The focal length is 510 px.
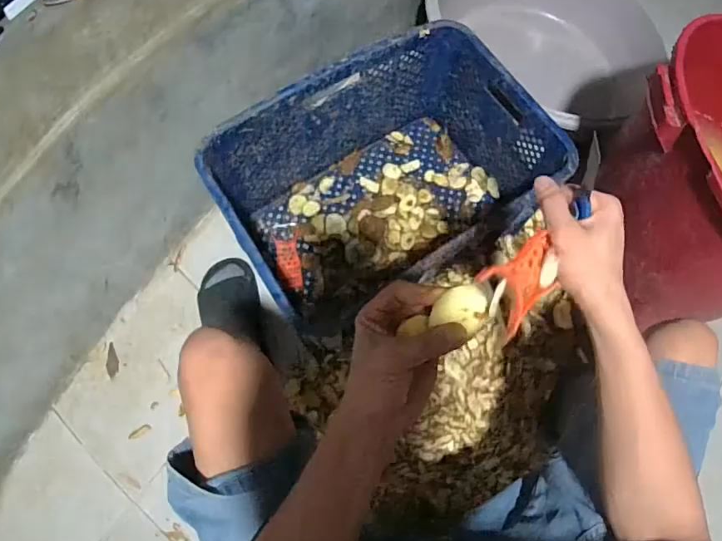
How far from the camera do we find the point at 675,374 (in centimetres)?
42.2

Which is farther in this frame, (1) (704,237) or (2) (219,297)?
(2) (219,297)

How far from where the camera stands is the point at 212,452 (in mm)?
410

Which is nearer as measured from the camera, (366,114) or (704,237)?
(704,237)

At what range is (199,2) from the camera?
61.2 centimetres

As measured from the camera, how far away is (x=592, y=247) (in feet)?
1.22

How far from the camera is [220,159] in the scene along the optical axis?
30.36 inches

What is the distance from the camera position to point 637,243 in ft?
2.29

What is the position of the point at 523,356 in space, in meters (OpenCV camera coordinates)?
(0.289, 0.155, 0.876)

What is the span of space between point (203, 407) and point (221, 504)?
0.09m

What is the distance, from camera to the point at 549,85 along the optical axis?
1.15 m

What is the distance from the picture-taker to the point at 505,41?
1164mm

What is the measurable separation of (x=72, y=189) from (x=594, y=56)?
3.844 feet

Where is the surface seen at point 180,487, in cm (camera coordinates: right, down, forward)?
(-16.6, 18.7, 40.3)

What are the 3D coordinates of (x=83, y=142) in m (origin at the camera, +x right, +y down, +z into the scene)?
(-0.383, -0.172, 0.606)

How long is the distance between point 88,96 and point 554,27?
1.07m

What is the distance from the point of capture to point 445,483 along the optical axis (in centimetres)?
79.3

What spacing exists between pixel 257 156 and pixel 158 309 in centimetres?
35.6

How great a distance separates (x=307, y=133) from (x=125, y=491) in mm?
754

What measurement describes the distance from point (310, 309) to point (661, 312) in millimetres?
631
